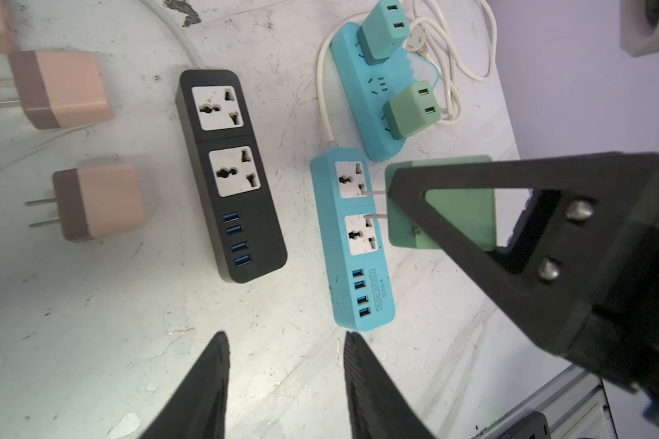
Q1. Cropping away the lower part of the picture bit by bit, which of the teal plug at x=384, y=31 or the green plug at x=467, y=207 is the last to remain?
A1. the teal plug

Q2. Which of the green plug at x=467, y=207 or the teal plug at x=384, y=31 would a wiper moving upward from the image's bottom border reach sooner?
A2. the green plug

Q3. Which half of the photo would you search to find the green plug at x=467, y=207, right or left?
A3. right

